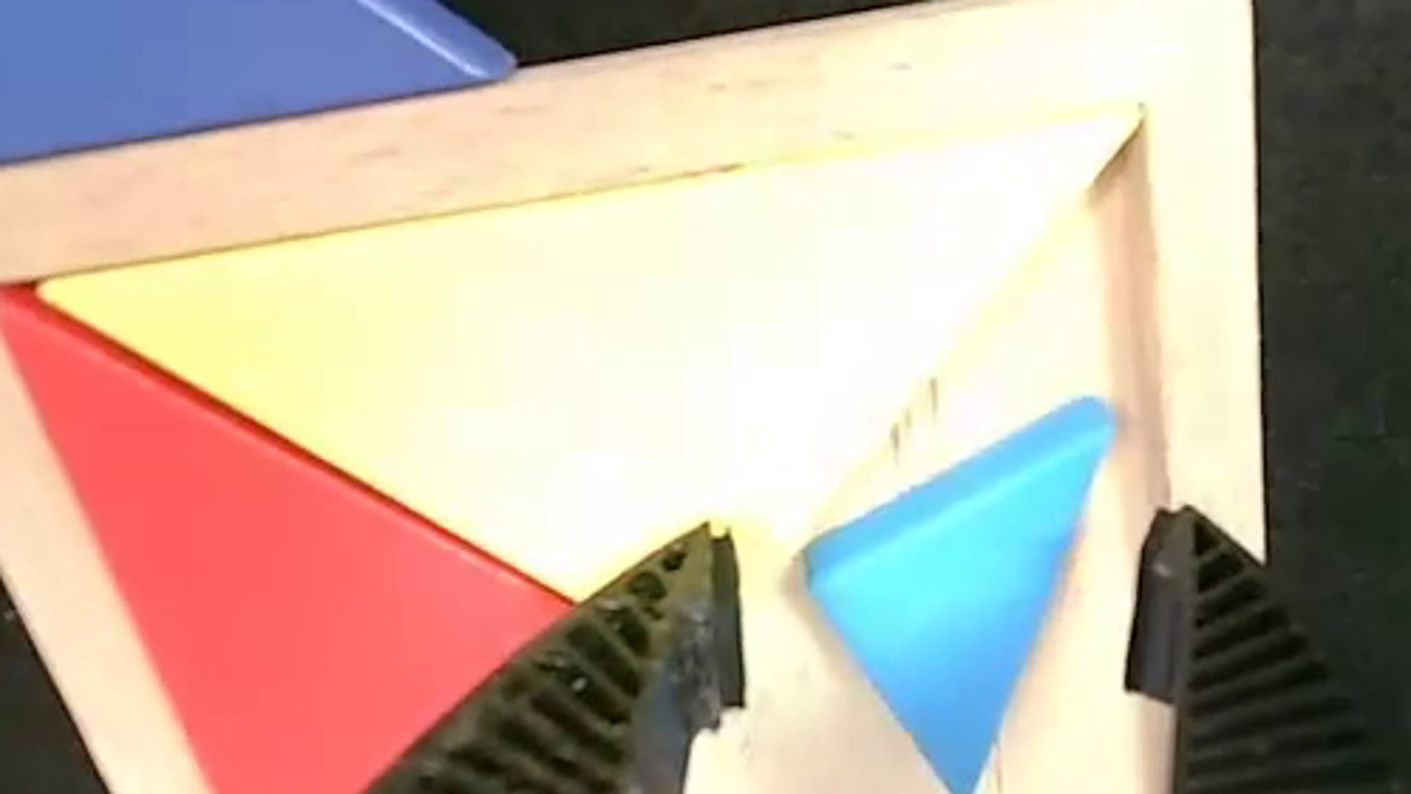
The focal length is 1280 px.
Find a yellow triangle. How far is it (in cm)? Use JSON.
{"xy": [599, 344], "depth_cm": 12.4}
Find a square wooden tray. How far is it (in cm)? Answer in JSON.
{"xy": [811, 58], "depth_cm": 11.5}
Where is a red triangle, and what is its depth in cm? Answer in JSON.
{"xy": [216, 557], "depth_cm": 12.7}
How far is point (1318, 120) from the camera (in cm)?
13.0
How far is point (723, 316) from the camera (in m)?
0.124
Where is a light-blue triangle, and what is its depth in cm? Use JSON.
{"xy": [961, 582], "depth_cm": 13.7}
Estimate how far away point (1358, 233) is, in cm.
13.6
